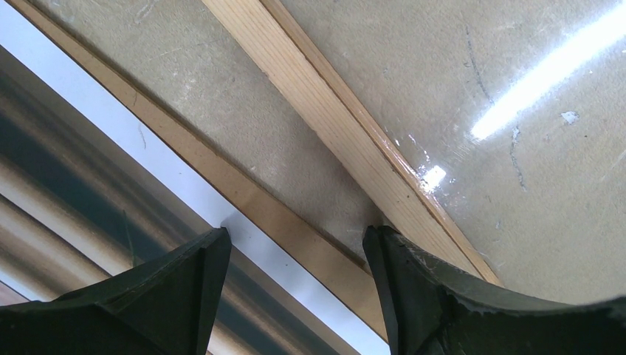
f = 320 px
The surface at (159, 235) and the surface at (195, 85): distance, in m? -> Straight line: 0.076 m.
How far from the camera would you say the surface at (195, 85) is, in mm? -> 131 mm from the camera.
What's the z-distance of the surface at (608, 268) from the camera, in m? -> Around 0.151 m.
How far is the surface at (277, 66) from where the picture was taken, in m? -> 0.121 m.
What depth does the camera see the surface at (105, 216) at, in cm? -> Somewhere near 15.3 cm.
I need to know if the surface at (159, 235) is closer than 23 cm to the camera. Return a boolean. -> true
